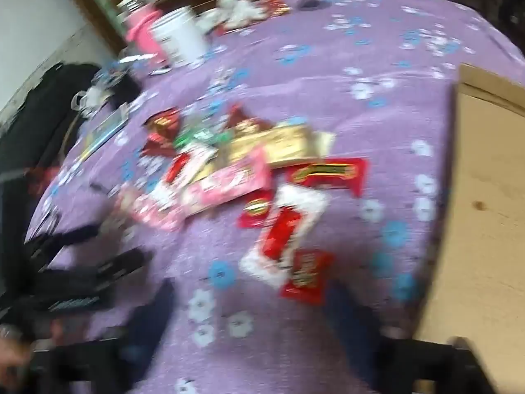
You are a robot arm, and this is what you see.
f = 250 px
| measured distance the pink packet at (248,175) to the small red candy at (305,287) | 9.2 centimetres. |
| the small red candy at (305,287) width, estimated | 2.6 centimetres. |
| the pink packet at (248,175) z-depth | 19.1 centimetres. |
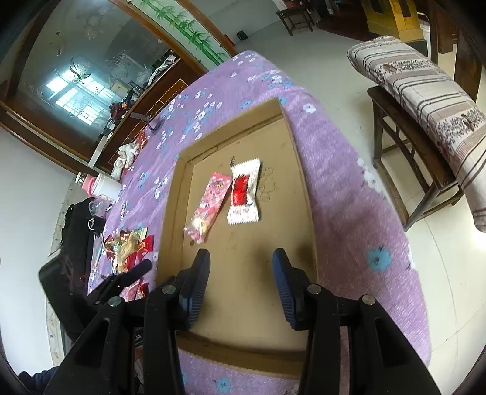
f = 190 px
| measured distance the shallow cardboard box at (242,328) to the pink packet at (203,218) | 14.3 centimetres. |
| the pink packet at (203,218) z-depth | 23.8 centimetres. |
